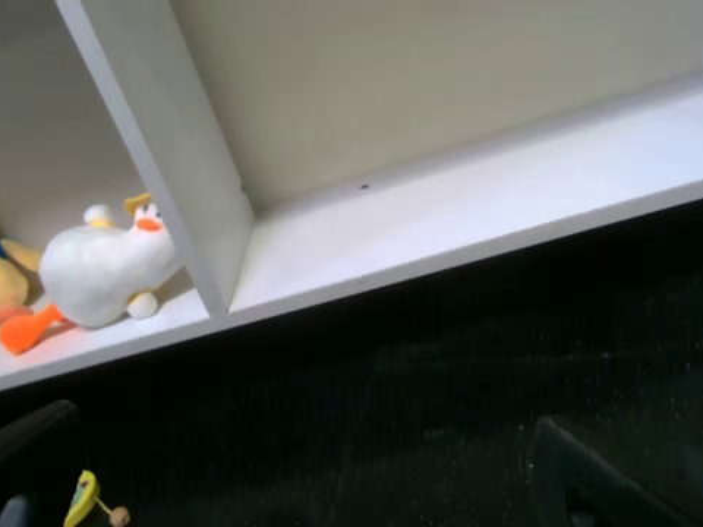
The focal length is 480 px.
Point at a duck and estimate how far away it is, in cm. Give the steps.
Pixel: (107, 264)
Edge pixels: (68, 229), (96, 326)
Size in the image = √((96 − 68)² + (326 − 229)²) = 101 px
True size ≈ 7.2 cm
Distance from the camera = focal length × true size ÷ size in the image = 480 × 7.2 ÷ 101 = 34.2 cm
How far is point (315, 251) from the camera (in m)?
0.35
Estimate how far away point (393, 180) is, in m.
0.41
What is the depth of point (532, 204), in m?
0.30
